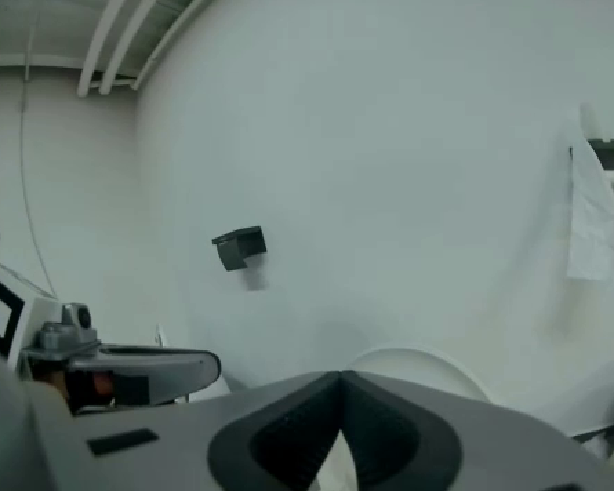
Determine whether pixel (337, 324) or pixel (504, 331) is closer to the camera. Tell me briefly.
=> That would be pixel (504, 331).
How far away does pixel (164, 226) sit from the point where this was shot? Tell me briefly.
=> I'd say 123.3 cm.
How far does pixel (151, 202) lie from the point of view of this shot? Tell me briefly.
=> Pixel (151, 202) sits about 131.5 cm away.
